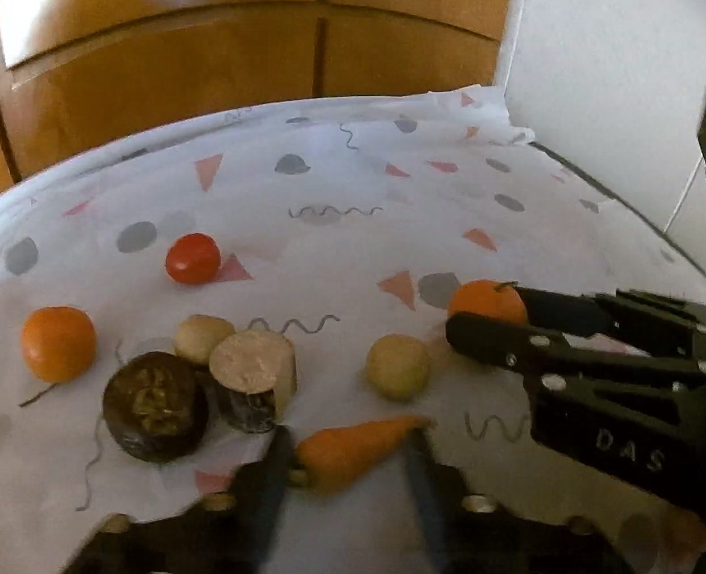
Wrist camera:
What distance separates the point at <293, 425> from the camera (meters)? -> Depth: 0.125 meters.
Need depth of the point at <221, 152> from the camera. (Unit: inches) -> The point at <221, 152> sits about 10.0 inches away.
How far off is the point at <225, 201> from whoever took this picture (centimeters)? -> Close to 24.4 centimeters.
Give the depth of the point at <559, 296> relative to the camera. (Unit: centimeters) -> The point at <559, 296> sits about 14.4 centimeters away.
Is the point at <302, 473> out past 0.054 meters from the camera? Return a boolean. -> True
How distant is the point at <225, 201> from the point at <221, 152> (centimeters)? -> Around 4.7 centimeters, point to point.
